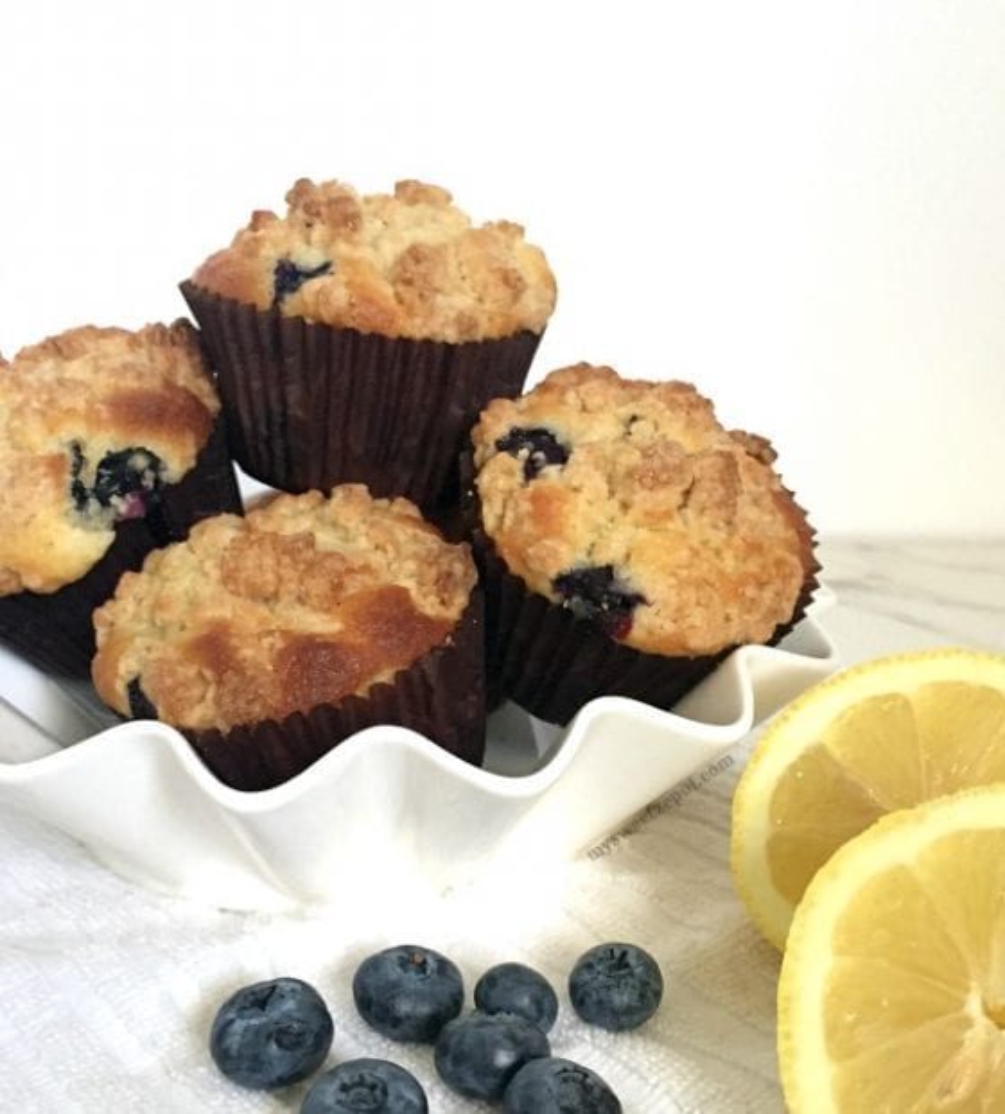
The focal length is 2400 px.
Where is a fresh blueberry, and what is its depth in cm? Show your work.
Pixel: (271, 1034)
Opposite edges: (214, 1057), (327, 1010)
Size in pixels = sqrt((327 - 214)^2 + (1057 - 1010)^2) = 122 px
True size ≈ 1.9 cm
Distance from the camera = focal length * true size / size in pixels = 2400 * 1.9 / 122 = 37.4 cm
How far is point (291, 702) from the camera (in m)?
0.398
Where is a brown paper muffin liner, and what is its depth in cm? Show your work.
Pixel: (350, 400)
Opposite edges: (218, 375), (515, 393)
Size in pixels = sqrt((515 - 218)^2 + (393 - 375)^2) = 298 px
True size ≈ 5.6 cm
Distance from the camera = focal length * true size / size in pixels = 2400 * 5.6 / 298 = 45.1 cm
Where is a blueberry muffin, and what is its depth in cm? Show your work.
Pixel: (298, 635)
Opposite edges: (97, 653), (478, 617)
Size in pixels = sqrt((478 - 97)^2 + (653 - 617)^2) = 383 px
True size ≈ 6.6 cm
Distance from the camera = focal length * true size / size in pixels = 2400 * 6.6 / 383 = 41.4 cm
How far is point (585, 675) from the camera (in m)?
0.430
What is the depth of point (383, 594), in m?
0.413
